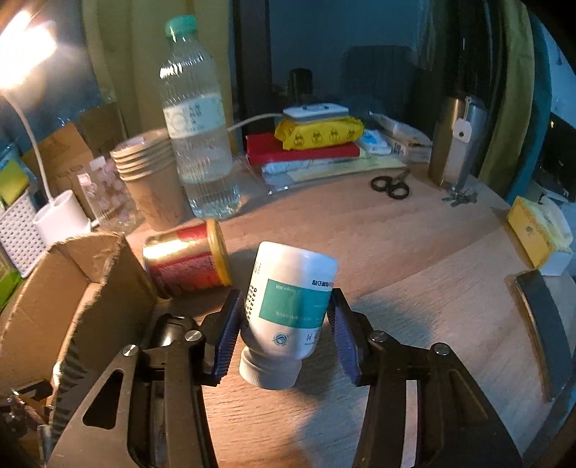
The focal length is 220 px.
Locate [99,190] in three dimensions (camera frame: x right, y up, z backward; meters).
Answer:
(-0.219, 0.052, -0.190)

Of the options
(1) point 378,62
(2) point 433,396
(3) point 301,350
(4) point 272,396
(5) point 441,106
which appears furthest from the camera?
(1) point 378,62

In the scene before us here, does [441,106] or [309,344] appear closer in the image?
[309,344]

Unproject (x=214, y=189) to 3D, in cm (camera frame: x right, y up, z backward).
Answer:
(-7.8, 5.0, -23.4)

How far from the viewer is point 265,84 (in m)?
0.39

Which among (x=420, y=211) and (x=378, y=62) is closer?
(x=420, y=211)

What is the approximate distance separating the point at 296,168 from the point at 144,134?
0.738 ft

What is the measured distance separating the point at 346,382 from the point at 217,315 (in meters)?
0.10

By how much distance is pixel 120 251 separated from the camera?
122 mm

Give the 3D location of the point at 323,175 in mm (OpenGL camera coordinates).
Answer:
(57, 89, -320)

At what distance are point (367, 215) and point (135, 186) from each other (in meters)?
0.27

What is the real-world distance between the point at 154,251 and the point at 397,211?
10.39 inches

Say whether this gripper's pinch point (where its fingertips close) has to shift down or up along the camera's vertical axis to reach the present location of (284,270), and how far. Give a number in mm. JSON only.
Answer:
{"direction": "up", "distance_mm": 21}

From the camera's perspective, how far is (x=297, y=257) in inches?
3.73

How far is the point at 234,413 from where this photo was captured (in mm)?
106

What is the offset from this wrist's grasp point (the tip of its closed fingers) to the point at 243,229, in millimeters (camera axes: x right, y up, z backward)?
(-47, 43, -114)

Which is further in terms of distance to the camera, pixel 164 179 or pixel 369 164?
pixel 369 164

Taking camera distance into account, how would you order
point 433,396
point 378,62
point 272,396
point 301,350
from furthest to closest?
point 378,62
point 272,396
point 301,350
point 433,396

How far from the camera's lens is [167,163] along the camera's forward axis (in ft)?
0.67

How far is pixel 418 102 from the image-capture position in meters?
0.57

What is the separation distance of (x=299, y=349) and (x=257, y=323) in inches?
0.90

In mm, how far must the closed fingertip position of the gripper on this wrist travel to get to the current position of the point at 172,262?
84

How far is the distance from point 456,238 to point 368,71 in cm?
51.0

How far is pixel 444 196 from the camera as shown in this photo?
0.27 metres

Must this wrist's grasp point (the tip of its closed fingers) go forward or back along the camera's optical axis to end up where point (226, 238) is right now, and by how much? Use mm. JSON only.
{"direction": "forward", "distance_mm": 105}

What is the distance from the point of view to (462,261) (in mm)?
183

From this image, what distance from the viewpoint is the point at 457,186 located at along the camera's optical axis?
275 millimetres
